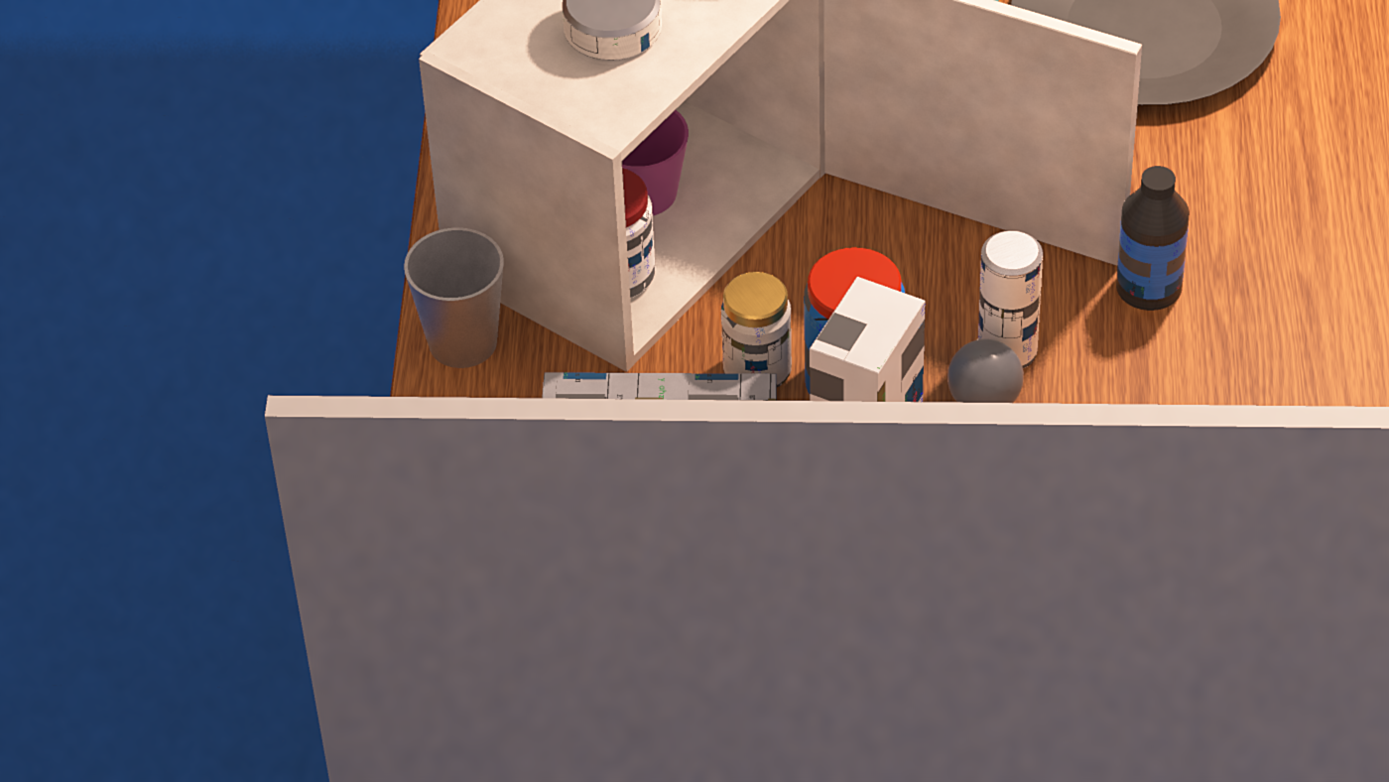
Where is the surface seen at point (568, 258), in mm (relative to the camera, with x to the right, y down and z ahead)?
(-110, -116, 3333)

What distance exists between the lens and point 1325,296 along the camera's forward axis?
134.94 inches

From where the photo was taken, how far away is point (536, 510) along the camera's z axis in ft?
9.291

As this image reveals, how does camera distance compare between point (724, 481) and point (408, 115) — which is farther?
point (408, 115)

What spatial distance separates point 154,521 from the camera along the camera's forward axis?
14.786 feet

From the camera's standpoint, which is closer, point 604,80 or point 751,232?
point 604,80

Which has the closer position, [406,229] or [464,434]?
[464,434]

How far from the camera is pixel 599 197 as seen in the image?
3.240 metres

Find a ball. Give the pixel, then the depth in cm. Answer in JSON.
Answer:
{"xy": [985, 373], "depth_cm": 329.9}

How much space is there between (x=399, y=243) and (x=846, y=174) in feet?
4.466

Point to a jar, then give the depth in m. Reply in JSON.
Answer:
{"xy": [756, 326], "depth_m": 3.303}

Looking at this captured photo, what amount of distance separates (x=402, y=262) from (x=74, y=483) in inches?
20.23

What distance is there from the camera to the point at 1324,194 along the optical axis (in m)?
3.511

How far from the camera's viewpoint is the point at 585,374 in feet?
10.939

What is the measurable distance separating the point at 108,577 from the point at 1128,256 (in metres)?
1.551

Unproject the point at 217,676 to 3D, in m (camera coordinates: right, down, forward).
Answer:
(-0.546, 0.327, 4.353)

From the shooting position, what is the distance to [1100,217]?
3.421 metres

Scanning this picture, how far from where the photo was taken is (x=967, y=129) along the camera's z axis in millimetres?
3416

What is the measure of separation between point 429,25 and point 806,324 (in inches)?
73.26
